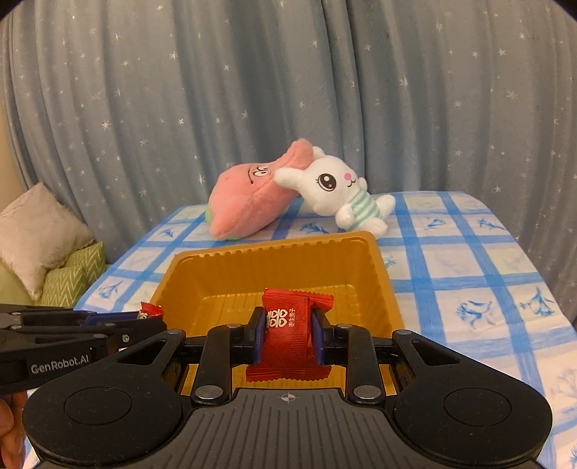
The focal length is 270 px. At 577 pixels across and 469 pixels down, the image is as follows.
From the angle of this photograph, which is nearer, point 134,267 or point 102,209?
point 134,267

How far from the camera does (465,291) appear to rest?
0.299 metres

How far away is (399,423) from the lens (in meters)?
0.045

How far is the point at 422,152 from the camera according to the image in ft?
1.820

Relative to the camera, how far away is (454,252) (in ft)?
1.217

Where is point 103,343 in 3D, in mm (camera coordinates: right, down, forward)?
(-91, 47, 105)

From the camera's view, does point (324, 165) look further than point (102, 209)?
No

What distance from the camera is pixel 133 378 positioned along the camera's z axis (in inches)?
2.19

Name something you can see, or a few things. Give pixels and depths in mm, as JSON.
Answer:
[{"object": "gold tray", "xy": [382, 285], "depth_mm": 253}, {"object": "desk", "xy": [469, 289], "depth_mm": 301}, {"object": "wider red packet", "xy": [290, 343], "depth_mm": 123}]

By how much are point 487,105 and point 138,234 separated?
46.50 inches

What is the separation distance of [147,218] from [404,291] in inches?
34.13

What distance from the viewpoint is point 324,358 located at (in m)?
0.093

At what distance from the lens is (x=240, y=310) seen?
34.9 centimetres

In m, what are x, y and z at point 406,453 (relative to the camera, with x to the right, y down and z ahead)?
(0.022, 0.038, 0.036)

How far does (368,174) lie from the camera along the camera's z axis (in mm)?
633

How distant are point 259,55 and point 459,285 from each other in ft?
2.238

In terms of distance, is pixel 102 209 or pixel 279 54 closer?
pixel 279 54

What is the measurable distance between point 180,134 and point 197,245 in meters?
0.362
